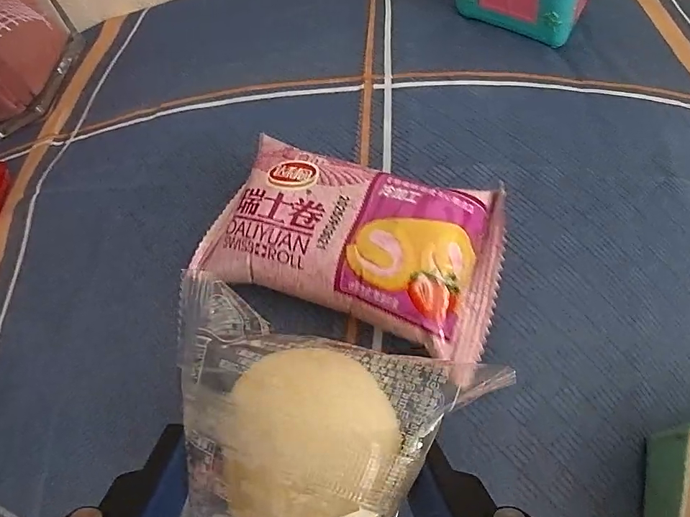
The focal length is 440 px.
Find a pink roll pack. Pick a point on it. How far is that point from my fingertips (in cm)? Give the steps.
Where the fingertips would meet: pixel (294, 438), depth ≈ 12.9 cm
Pink roll pack: pixel (401, 254), depth ≈ 12.6 cm
Ahead = object depth − fingertip depth = 12.6 − 12.9 = -0.3 cm
Right of the fingertips ≈ 3.1 cm
Down from the fingertips ≈ -5.5 cm
Total distance = √(ahead² + right² + down²) = √((-0.3)² + 3.1² + (-5.5)²) = 6.3 cm
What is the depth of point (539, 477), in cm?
12.1
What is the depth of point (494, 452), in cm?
12.8
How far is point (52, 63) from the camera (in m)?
0.281
